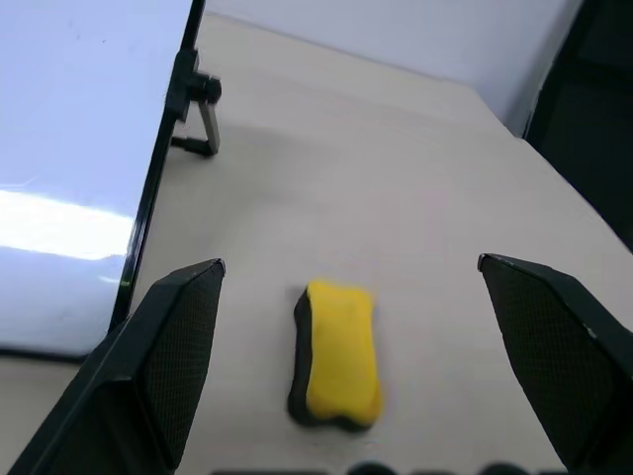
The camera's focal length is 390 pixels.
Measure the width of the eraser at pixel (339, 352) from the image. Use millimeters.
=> Around 38 mm
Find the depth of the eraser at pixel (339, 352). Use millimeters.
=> Around 177 mm
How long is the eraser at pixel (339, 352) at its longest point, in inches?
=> Around 2.6 in
